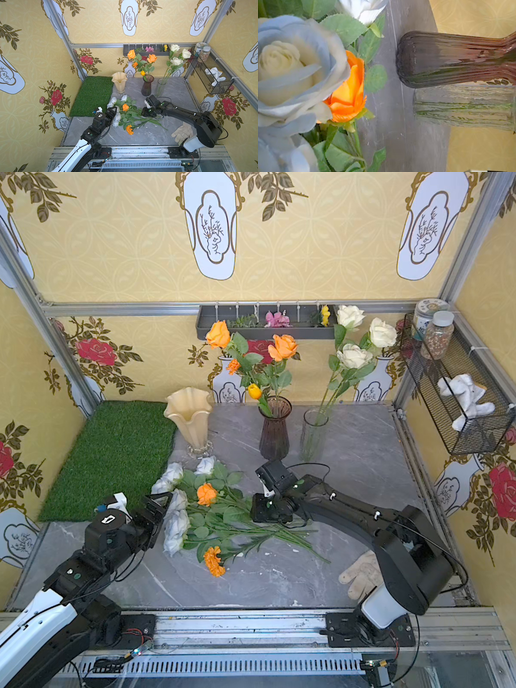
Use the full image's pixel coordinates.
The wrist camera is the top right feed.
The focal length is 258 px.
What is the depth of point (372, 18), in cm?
30.0
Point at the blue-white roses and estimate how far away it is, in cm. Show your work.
Position in the image: (278, 73)
Edge pixels: (258, 129), (304, 20)
Size in pixels = sqrt((304 - 258)^2 + (129 - 20)^2) = 118 px
Real size ≈ 6.6 cm
Distance = focal length * real size / size in pixels = 258 * 6.6 / 118 = 14.4 cm
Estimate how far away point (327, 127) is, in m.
0.250
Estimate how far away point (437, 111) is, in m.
0.536
